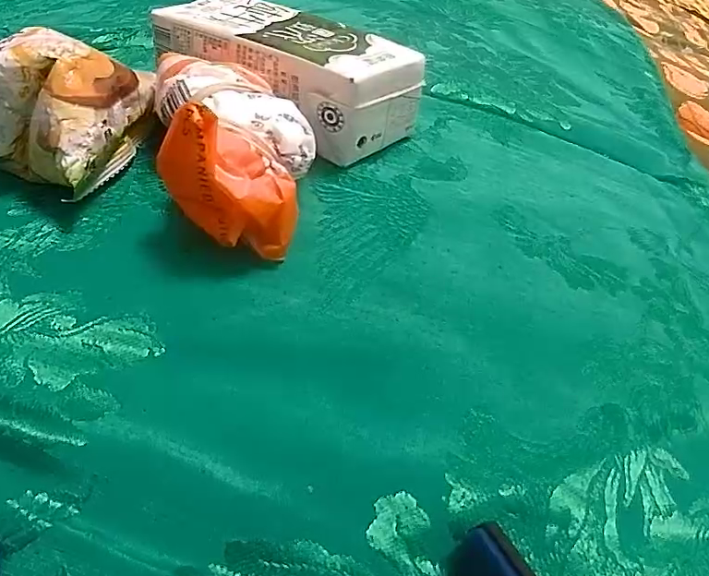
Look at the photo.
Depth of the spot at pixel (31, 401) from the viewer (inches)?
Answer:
4.6 inches.
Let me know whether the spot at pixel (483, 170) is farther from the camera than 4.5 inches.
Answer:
Yes.
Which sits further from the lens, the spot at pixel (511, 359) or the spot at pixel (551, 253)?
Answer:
The spot at pixel (551, 253).
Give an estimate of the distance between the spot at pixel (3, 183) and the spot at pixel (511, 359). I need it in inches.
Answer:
7.3 inches.
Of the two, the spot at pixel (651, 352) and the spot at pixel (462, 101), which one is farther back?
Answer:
The spot at pixel (462, 101).
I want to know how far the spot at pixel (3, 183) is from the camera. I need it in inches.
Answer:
7.1 inches.
